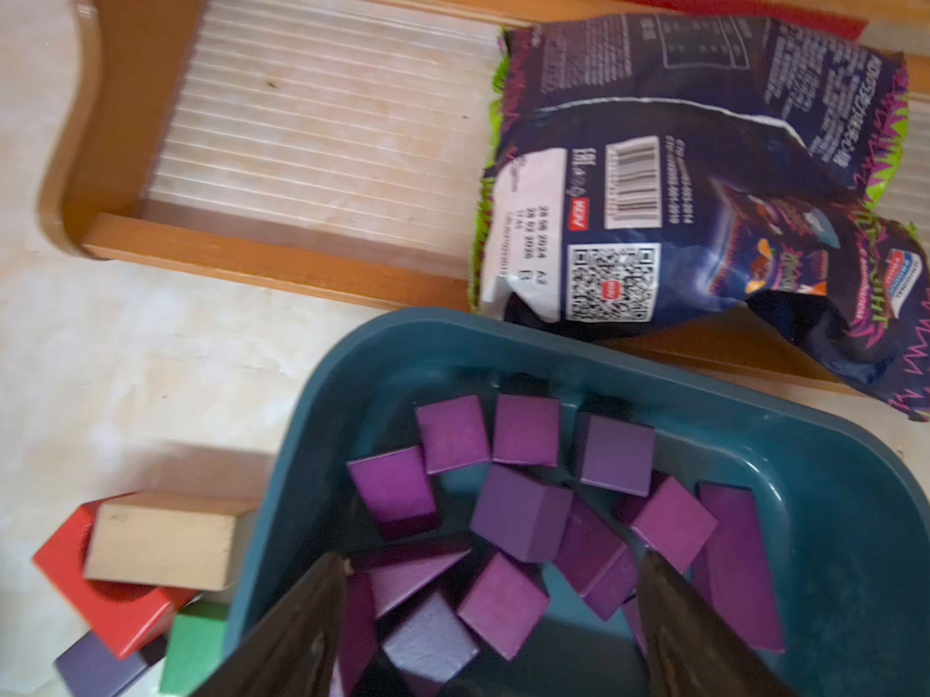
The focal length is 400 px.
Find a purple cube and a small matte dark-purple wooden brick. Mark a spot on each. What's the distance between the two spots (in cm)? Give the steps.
Purple cube: at (522, 508), depth: about 17.7 cm
Small matte dark-purple wooden brick: at (97, 676), depth: about 17.3 cm
Gap in the image plane: about 19.5 cm
Depth gap = 17.7 - 17.3 = 0.4 cm
Straight-line distance = sqrt(gap in the image plane^2 + depth gap^2) = sqrt(19.5^2 + 0.4^2) = 19.5 cm
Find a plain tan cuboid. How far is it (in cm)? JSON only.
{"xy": [166, 538], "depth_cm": 17.4}
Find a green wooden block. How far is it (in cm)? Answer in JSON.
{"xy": [193, 658], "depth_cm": 17.9}
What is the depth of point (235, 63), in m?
0.242
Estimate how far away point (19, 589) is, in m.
0.194
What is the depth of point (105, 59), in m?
0.199
